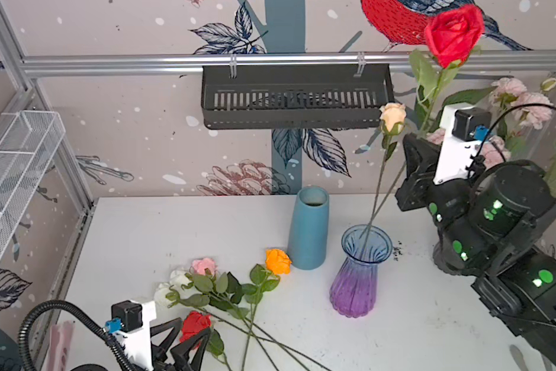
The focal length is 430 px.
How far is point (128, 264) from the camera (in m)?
1.095
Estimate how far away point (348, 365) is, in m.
0.919
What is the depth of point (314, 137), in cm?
116.5
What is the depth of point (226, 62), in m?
0.944
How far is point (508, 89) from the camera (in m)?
0.920
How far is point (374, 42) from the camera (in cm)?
96.4
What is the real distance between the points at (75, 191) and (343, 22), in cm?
84.3
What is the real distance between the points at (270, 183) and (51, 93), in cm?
60.8
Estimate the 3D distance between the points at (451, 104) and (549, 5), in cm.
63.4
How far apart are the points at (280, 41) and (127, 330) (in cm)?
73.4
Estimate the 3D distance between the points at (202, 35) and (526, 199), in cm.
77.8
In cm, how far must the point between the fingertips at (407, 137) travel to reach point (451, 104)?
11.0
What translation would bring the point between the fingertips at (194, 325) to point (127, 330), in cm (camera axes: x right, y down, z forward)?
-6.2, -1.7, -11.7
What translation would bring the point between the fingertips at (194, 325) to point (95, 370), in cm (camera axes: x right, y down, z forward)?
-8.1, 1.6, -16.9
